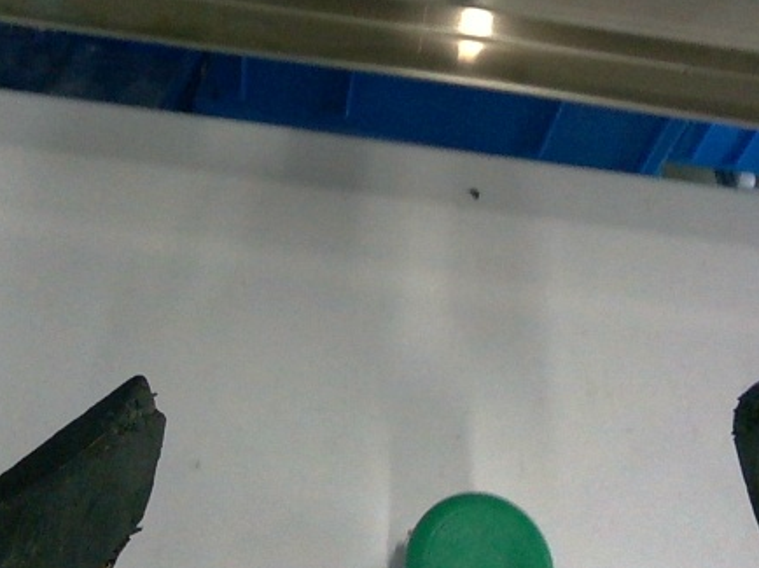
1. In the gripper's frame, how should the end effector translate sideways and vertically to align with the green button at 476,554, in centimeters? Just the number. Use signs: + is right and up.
(1.2, -7.9)
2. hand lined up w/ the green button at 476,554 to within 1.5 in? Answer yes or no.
no
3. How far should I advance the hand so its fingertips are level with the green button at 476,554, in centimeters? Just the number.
3.3
